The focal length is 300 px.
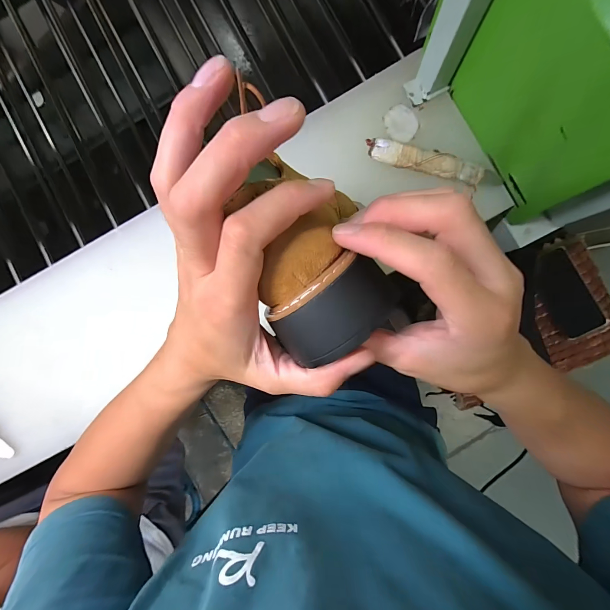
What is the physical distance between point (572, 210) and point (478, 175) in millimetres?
119

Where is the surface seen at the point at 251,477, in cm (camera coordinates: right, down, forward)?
(-5.5, 17.8, 31.3)

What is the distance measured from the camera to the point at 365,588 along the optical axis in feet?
0.64

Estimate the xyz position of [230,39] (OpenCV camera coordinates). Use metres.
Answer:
(-0.173, -0.616, 0.705)

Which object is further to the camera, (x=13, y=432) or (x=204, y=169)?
(x=13, y=432)

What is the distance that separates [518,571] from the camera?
8.06 inches

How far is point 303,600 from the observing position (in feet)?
0.60

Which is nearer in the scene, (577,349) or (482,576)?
(482,576)

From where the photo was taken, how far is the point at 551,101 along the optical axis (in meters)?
0.29

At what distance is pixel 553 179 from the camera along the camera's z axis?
1.055 feet

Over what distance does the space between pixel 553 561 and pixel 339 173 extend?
44.5cm

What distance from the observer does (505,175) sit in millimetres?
373

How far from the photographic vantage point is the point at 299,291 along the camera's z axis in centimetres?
16.4

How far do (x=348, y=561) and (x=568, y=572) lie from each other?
150 millimetres

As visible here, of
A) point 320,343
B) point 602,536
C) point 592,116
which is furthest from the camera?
point 592,116

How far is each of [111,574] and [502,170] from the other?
553 millimetres

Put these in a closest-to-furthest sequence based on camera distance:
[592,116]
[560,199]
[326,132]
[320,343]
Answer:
[320,343]
[592,116]
[560,199]
[326,132]

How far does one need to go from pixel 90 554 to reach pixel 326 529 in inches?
7.07

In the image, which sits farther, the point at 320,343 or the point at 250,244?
the point at 320,343

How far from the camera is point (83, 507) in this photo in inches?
10.26

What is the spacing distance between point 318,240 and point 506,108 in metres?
0.34

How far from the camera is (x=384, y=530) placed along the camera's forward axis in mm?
236

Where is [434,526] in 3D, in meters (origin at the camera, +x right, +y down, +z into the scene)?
(0.101, 0.173, 0.237)
